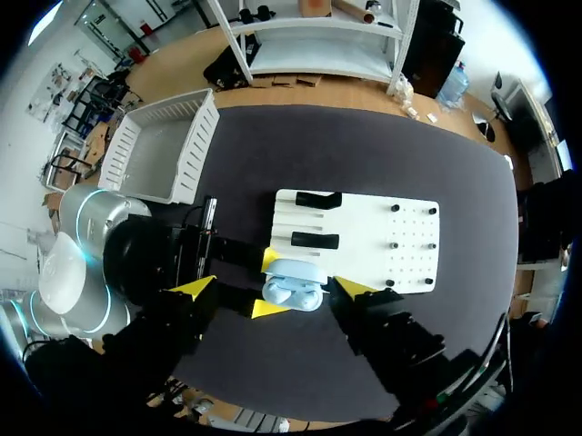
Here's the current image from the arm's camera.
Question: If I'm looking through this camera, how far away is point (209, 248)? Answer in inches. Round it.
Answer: About 6 in.

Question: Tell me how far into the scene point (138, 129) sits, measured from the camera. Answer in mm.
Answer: 432 mm, roughly.

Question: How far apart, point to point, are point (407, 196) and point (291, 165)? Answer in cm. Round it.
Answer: About 21 cm, straight-line.

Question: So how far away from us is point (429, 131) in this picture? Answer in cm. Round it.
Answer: Depth: 29 cm.

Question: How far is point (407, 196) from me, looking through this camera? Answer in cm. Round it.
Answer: Its depth is about 28 cm.

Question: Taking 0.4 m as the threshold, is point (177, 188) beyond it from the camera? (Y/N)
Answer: N

